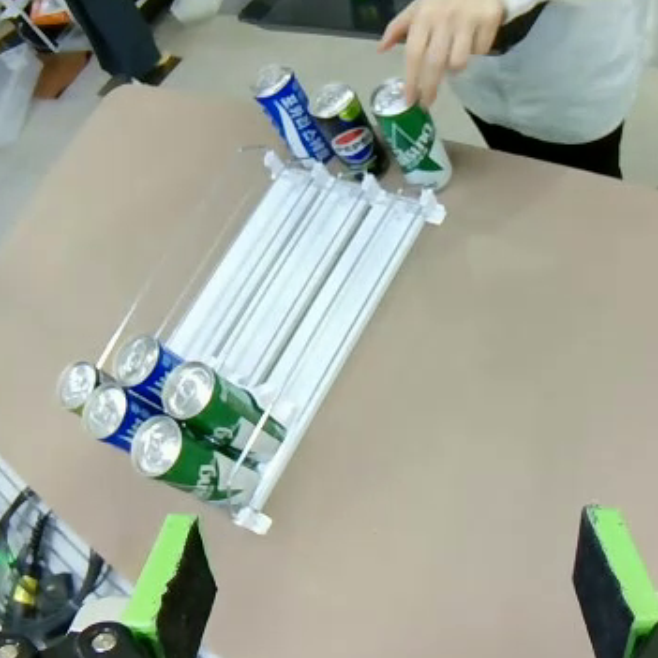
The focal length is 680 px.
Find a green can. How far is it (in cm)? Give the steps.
Position in the image: (409, 126)
Opposite edges: (390, 146), (434, 124)
Span in pixels = √((434 − 390)² + (146 − 124)²) = 49 px
Actual span ≈ 4.9 cm
Distance from the camera = focal length × actual span / span in pixels = 680 × 4.9 / 49 = 68.0 cm
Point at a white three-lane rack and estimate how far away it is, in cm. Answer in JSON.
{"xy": [276, 321], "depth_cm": 71.3}
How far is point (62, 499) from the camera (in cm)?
70.8
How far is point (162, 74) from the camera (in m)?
2.65
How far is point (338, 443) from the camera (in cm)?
63.3
